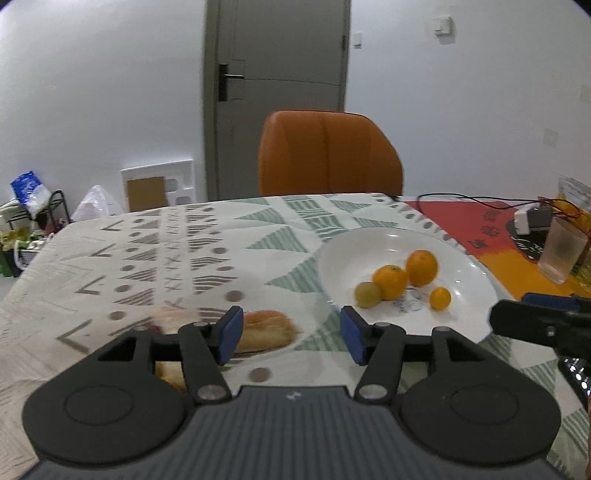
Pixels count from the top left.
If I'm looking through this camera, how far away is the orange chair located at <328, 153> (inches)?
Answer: 31.4 in
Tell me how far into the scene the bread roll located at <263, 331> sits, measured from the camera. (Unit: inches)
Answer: 9.0 in
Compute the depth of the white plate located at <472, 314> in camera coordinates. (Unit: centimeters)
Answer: 24.1 cm
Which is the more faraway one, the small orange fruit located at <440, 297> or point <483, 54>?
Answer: Point <483, 54>
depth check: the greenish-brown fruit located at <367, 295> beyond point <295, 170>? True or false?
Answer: False
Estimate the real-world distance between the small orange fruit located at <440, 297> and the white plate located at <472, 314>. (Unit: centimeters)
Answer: 4.3 cm
